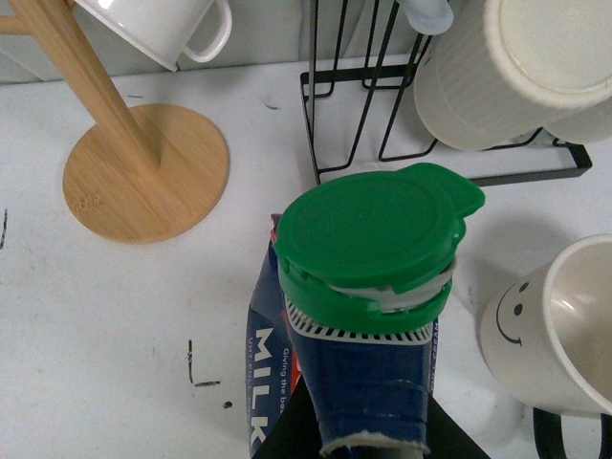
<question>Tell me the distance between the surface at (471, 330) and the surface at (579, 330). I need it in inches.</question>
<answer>3 inches</answer>
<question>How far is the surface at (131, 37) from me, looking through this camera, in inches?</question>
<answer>7 inches</answer>
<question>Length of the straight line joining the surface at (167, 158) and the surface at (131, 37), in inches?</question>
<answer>5 inches</answer>
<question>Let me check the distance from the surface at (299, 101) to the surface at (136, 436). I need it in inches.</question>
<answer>11 inches</answer>
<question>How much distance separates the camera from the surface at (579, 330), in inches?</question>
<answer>10 inches</answer>
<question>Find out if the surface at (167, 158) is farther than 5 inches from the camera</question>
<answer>Yes</answer>
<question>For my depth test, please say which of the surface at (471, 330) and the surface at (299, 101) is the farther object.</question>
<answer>The surface at (299, 101)</answer>
